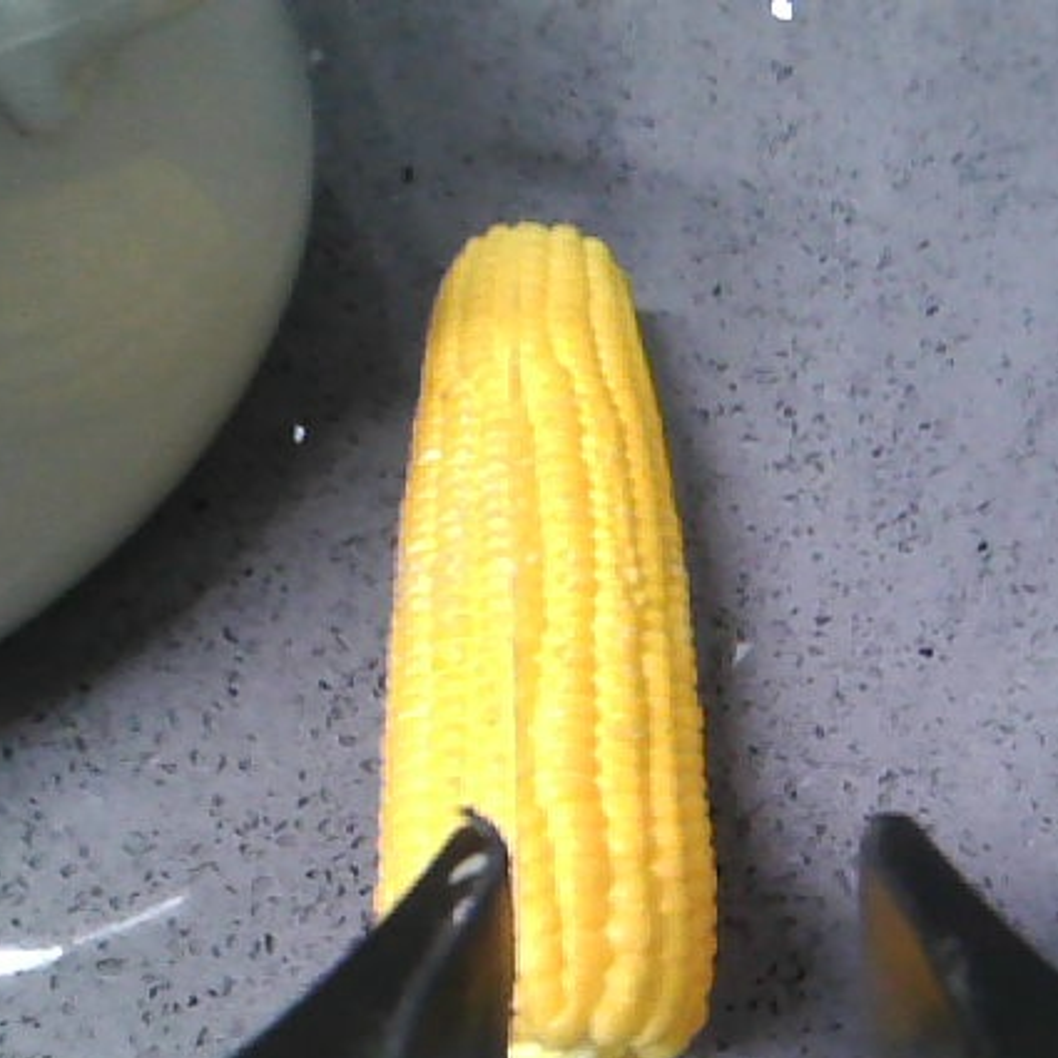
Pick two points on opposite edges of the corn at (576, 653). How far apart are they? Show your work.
Physical span ≈ 4.9 cm
Edges: (388, 662), (694, 648)
Span in pixels = sqrt((694 - 388)^2 + (662 - 648)^2) = 306 px
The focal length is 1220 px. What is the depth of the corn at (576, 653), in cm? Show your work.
Depth = focal length * physical span / span in pixels = 1220 * 4.9 / 306 = 19.5 cm
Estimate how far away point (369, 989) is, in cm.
8.4
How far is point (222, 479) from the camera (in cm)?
25.1
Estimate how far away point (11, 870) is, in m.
0.214
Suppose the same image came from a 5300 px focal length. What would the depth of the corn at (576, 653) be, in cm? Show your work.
Depth = focal length * physical span / span in pixels = 5300 * 4.9 / 306 = 84.9 cm
